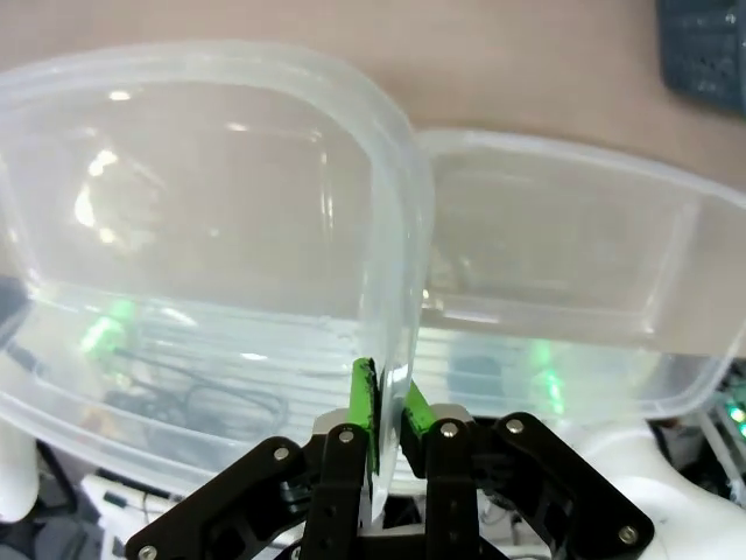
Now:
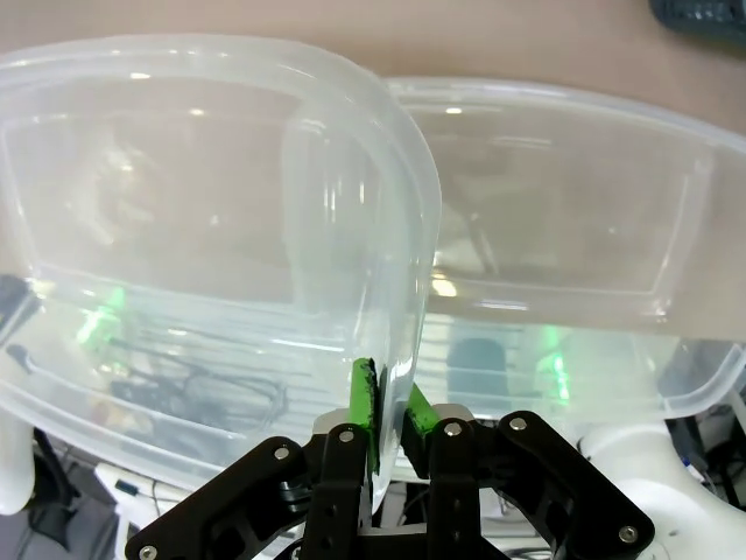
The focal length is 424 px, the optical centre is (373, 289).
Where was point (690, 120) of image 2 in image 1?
[682, 170]
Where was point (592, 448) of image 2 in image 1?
[589, 451]
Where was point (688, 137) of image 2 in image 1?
[679, 183]
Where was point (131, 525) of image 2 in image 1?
[116, 539]
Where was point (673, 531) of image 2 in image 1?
[663, 519]
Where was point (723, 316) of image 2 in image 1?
[701, 335]
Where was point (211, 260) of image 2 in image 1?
[258, 274]
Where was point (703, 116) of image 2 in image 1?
[693, 166]
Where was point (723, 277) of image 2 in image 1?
[702, 300]
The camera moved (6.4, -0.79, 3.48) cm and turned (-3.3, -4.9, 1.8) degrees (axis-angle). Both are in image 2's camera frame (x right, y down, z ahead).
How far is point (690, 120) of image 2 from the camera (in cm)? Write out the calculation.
Match in image 1: (682, 170)
Lens distortion: too large to triangulate
Depth ≈ 23.5 cm
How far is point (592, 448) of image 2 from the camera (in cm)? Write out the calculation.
Match in image 1: (589, 451)
Lens distortion: too large to triangulate
Depth ≈ 38.0 cm
